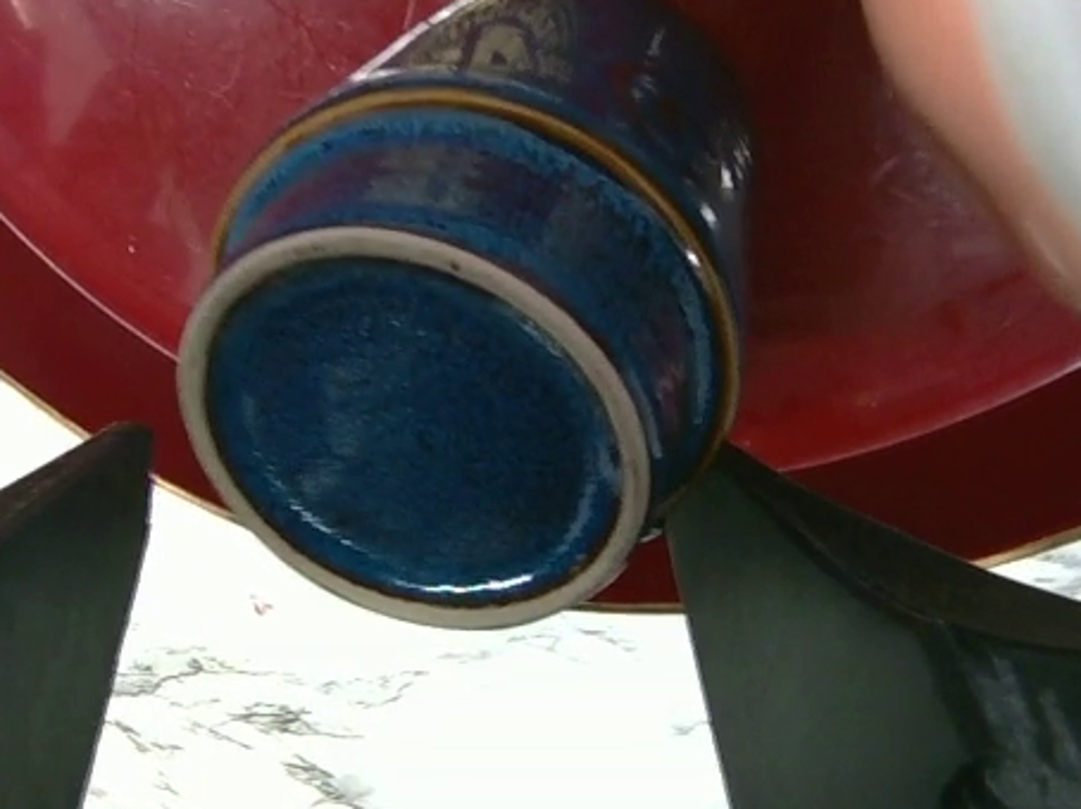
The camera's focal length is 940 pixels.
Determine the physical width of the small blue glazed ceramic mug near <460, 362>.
about 2.5 in

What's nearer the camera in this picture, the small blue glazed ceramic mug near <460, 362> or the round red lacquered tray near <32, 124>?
the small blue glazed ceramic mug

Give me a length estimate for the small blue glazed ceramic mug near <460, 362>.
about 3.7 in

